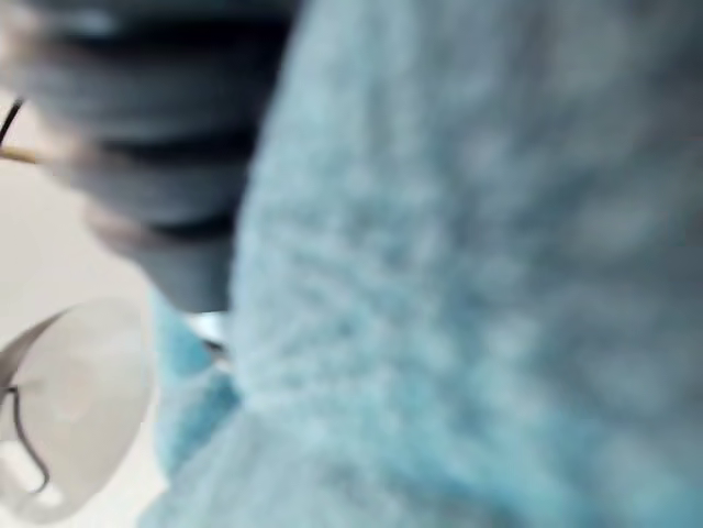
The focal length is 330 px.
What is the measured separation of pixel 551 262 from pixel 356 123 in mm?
31

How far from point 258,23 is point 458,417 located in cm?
6.1

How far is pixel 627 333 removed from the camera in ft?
0.10

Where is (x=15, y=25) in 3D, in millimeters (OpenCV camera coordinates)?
(-45, -34, 43)

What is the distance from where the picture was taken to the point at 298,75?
0.161ft

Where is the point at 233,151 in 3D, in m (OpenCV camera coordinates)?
(-0.018, -0.020, 0.054)

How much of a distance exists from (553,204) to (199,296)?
0.220 ft

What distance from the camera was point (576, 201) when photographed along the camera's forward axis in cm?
4.8

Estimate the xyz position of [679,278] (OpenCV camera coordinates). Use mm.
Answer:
(33, 0, 32)

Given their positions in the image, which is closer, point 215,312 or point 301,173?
point 301,173

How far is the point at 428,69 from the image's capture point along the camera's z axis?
7.9 cm

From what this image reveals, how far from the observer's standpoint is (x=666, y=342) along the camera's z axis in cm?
3.1

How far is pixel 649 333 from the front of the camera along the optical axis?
0.03 metres

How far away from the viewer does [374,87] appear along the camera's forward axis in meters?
0.05

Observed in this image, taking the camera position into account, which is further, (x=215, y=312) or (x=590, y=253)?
(x=215, y=312)

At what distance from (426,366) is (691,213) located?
0.141ft

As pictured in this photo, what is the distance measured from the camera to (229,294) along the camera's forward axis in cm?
7.1

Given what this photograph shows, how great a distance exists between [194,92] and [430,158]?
0.119 feet

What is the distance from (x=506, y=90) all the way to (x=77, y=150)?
6.4cm

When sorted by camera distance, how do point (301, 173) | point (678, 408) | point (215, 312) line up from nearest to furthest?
1. point (678, 408)
2. point (301, 173)
3. point (215, 312)

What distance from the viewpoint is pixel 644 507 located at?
0.105 ft

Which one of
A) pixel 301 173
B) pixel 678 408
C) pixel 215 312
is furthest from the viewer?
pixel 215 312

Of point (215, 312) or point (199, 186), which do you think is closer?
point (199, 186)
